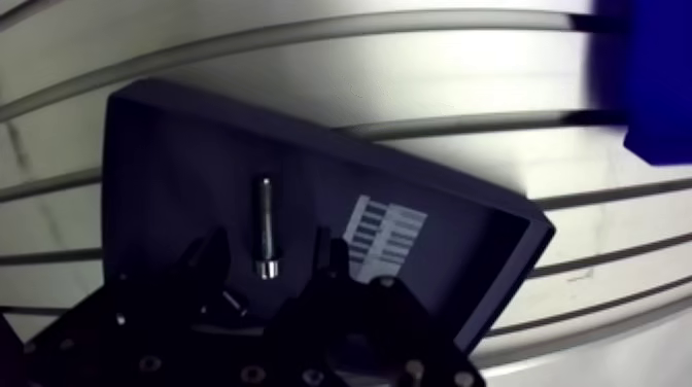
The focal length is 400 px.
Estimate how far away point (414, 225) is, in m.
0.196
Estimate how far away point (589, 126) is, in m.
0.179
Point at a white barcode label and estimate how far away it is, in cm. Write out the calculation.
Position in the image: (385, 224)
Endpoints: (346, 229), (408, 253)
Apparent span = sqrt((408 - 346)^2 + (253 - 229)^2) = 66 px
True span ≈ 3.5 cm
Distance from the camera = focal length * true span / apparent span = 400 * 3.5 / 66 = 21.2 cm
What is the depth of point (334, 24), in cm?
16.0
